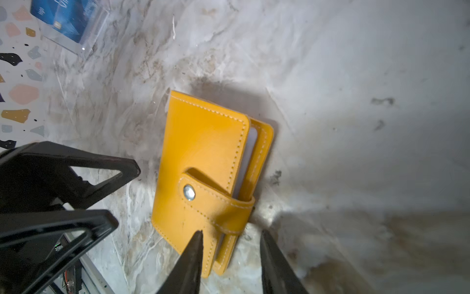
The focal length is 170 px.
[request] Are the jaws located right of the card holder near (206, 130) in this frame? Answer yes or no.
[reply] yes
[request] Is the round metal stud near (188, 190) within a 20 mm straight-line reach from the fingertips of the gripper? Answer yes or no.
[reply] no
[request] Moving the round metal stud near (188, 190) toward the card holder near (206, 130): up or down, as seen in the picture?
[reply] up
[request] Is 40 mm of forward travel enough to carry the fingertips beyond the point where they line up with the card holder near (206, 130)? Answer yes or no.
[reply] yes
